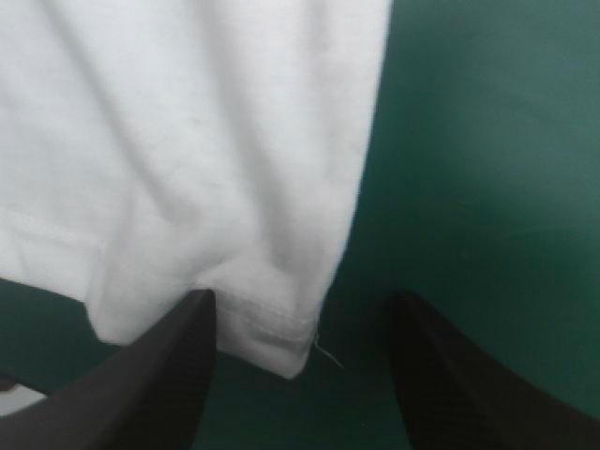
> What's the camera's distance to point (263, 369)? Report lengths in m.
Maybe 0.14 m.
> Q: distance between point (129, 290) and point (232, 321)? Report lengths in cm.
Around 3 cm, point to point.
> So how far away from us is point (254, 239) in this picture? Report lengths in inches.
Maybe 5 in.
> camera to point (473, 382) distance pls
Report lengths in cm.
Estimated at 8 cm.
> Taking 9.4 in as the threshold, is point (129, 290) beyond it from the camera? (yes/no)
no
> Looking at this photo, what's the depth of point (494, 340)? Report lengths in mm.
Somewhere near 118 mm.
